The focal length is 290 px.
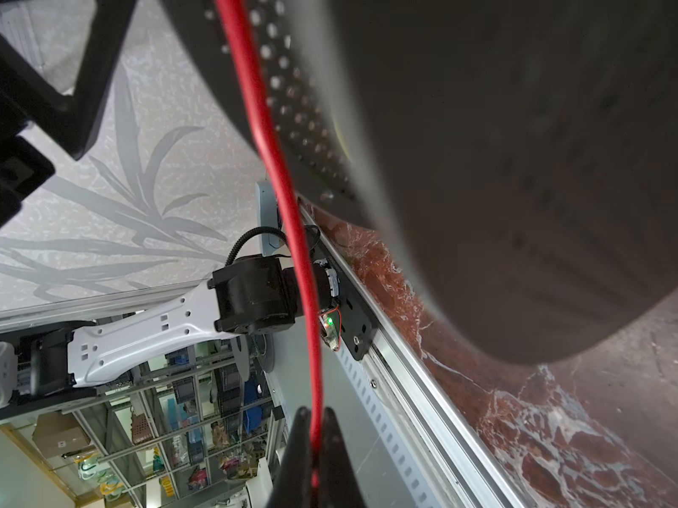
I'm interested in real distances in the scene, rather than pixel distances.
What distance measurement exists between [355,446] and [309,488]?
1.288ft

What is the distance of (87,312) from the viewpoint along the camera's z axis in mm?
558

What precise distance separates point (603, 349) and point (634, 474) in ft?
0.193

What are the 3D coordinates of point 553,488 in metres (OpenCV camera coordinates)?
(0.133, 0.137, 0.192)

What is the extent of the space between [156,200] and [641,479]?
0.665m

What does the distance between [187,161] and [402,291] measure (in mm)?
467

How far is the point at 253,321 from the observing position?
0.995ft

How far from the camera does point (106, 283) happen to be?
22.38 inches

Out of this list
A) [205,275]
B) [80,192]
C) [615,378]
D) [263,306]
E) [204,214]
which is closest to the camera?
[615,378]

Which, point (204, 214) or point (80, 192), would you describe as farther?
point (204, 214)

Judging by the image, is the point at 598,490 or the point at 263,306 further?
the point at 263,306

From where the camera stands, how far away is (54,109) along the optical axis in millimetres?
112

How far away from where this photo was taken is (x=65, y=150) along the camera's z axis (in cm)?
12.3

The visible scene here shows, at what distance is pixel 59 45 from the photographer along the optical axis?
0.359 metres

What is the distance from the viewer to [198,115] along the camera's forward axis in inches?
19.27

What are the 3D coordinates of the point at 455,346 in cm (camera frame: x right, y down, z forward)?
(9.3, 7.1, 24.2)

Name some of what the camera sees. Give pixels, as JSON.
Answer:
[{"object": "thin red cable", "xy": [299, 246]}]

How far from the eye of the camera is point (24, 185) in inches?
4.49
